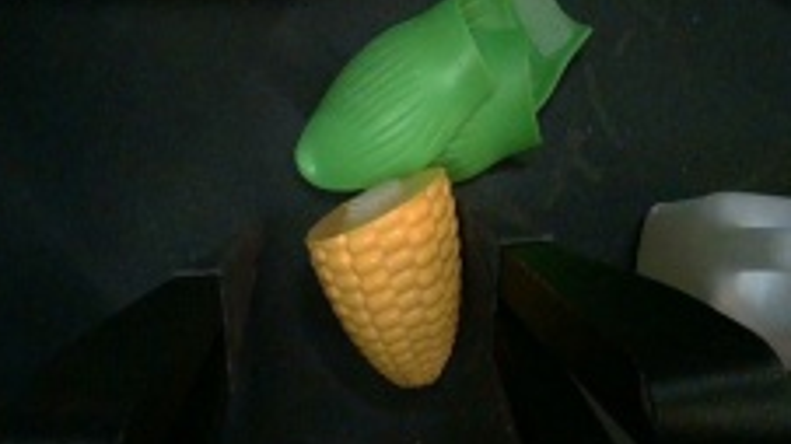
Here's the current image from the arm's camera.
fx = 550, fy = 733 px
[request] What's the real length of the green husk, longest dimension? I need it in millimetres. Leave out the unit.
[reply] 82
